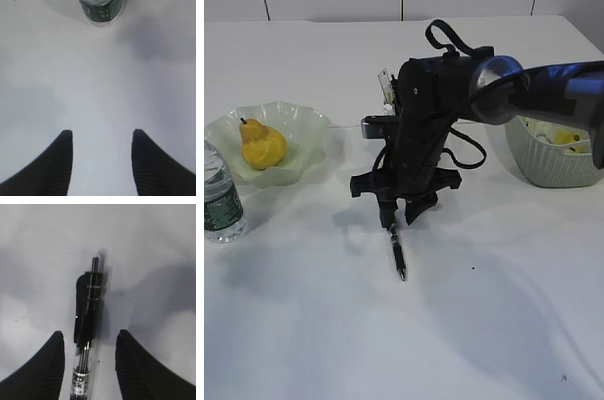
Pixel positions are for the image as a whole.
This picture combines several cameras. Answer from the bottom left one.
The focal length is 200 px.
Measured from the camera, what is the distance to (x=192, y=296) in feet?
0.405

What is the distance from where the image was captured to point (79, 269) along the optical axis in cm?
12.9

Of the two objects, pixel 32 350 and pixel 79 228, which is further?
pixel 32 350

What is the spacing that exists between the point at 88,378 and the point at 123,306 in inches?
2.13

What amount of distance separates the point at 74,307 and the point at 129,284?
39mm

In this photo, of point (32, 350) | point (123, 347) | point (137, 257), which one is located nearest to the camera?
point (123, 347)

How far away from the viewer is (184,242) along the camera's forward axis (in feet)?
0.387

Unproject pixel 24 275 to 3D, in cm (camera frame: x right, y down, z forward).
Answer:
(-5.0, -1.9, 13.5)

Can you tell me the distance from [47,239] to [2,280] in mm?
44

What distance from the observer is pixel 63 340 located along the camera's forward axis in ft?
0.363

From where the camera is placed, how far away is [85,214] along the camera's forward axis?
121mm

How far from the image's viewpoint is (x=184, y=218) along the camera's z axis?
115mm

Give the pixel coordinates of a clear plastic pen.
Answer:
(86, 339)

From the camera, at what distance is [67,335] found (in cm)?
14.0

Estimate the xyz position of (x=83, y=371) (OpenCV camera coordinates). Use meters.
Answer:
(-0.009, 0.045, 0.133)

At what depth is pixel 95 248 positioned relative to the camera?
0.409ft

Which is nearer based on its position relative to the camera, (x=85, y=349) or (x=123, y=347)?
(x=123, y=347)

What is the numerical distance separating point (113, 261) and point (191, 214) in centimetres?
5.1
